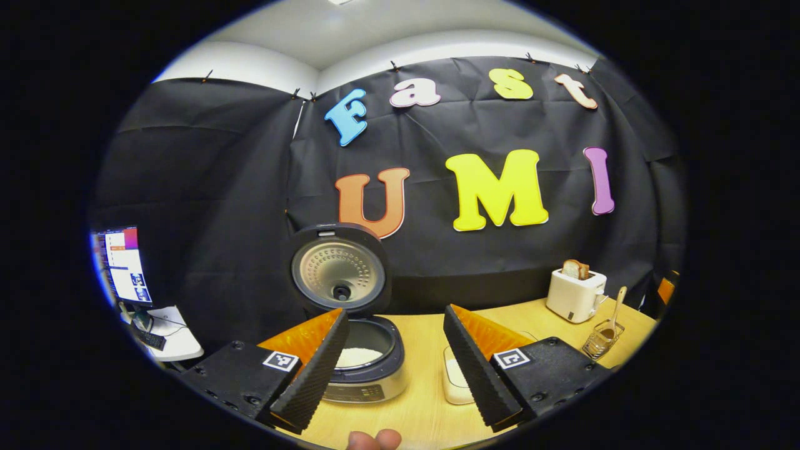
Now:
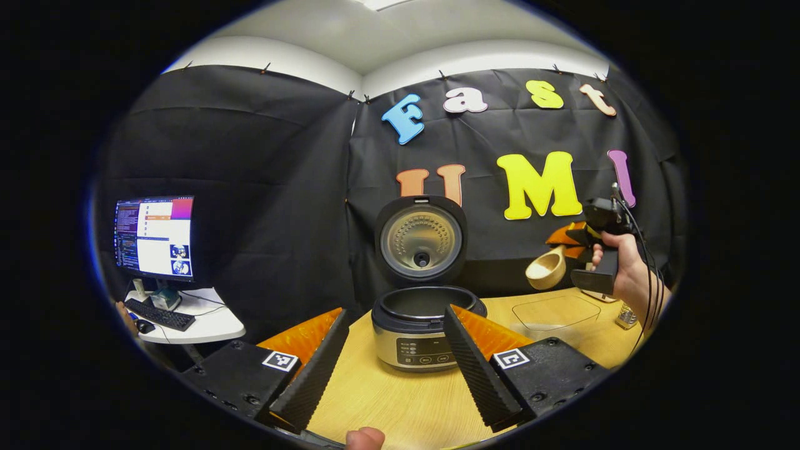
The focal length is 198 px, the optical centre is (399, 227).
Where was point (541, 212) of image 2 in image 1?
[498, 222]
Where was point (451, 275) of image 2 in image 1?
[379, 307]
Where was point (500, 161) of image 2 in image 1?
[450, 163]
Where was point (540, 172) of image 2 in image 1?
[498, 175]
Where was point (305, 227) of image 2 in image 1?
[245, 244]
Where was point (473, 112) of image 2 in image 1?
[422, 106]
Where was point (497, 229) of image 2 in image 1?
[446, 241]
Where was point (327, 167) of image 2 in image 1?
[265, 176]
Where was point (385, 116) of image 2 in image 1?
[328, 115]
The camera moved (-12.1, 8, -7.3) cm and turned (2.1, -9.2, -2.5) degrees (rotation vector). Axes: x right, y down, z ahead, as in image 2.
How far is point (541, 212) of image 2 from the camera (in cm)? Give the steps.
Match in image 1: (498, 222)
Lens distortion: too large to triangulate
Estimated depth: about 59.6 cm
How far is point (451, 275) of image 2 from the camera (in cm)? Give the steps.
Match in image 1: (379, 307)
Lens distortion: too large to triangulate
Estimated depth: about 47.7 cm
